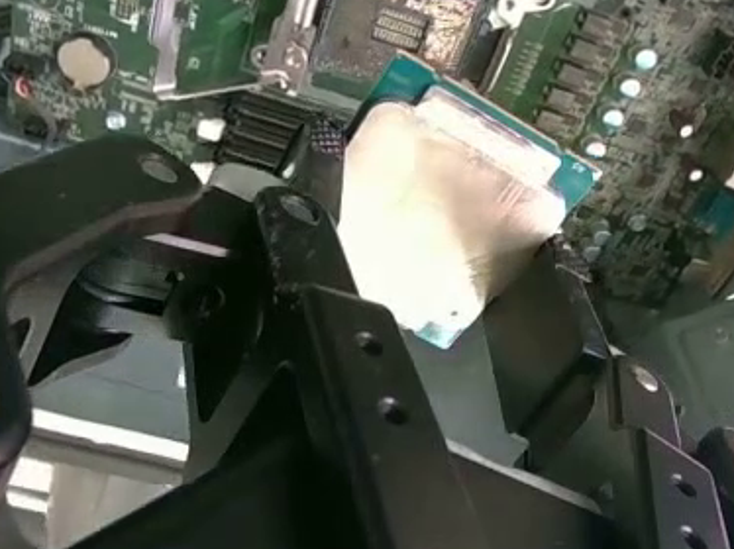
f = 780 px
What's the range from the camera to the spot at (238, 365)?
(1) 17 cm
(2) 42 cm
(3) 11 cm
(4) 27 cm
3
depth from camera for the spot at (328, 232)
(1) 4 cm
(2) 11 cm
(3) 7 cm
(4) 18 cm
2
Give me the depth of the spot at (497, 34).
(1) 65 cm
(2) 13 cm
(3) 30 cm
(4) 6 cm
3
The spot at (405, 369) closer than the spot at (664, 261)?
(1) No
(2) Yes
2
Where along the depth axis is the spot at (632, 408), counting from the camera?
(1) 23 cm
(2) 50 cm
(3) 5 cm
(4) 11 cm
4
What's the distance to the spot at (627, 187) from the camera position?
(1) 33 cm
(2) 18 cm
1
